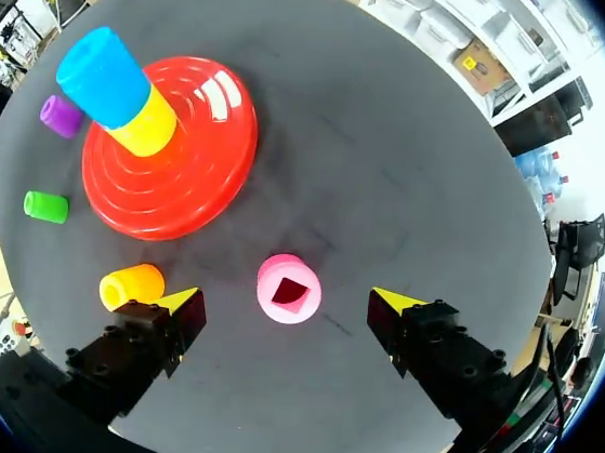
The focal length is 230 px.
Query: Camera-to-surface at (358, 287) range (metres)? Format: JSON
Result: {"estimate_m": 0.176}
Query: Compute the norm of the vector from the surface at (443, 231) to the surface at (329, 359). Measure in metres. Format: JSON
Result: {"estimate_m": 0.154}
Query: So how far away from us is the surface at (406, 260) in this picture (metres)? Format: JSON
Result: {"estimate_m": 0.183}
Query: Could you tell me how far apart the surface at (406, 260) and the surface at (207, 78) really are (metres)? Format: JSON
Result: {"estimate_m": 0.229}
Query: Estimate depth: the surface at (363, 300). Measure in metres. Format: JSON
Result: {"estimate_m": 0.176}
